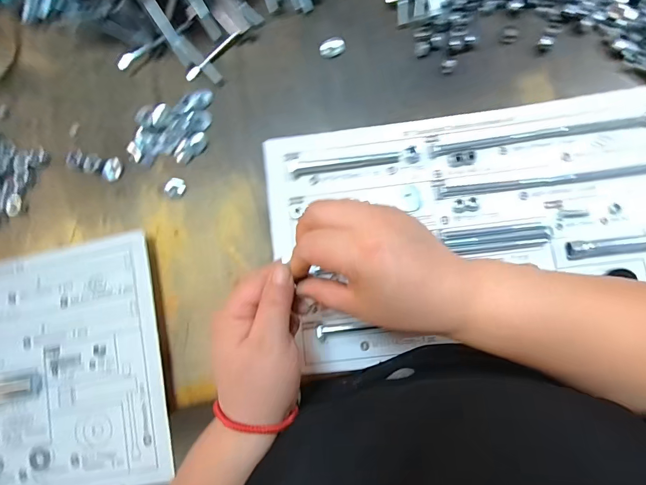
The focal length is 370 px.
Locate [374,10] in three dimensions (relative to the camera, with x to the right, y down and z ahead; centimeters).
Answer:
(5.6, -25.0, 39.7)

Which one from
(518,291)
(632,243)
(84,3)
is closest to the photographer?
(518,291)

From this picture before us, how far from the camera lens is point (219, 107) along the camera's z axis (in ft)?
1.34

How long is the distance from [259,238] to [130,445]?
0.23m

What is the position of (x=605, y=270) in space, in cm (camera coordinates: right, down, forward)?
(26.9, 2.7, 34.4)

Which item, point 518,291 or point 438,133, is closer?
point 518,291

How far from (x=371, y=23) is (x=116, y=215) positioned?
34.5 centimetres

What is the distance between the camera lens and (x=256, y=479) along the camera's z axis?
232mm

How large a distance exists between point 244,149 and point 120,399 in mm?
278

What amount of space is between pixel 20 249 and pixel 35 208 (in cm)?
4.8

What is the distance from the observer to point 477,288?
221 mm

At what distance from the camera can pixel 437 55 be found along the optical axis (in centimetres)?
38.6

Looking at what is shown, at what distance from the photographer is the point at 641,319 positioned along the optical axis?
0.709 feet

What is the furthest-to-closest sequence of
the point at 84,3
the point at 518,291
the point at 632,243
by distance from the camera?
the point at 84,3, the point at 632,243, the point at 518,291

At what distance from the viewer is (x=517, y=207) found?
36.2cm

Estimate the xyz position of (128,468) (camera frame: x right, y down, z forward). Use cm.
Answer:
(-18.3, 21.3, 35.3)

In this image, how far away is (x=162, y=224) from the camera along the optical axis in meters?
0.40

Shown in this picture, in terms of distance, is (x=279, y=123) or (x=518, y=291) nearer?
(x=518, y=291)

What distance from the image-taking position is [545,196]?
1.180 ft

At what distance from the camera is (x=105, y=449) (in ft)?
1.18

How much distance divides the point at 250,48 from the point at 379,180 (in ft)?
0.68

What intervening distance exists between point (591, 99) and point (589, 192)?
93 mm
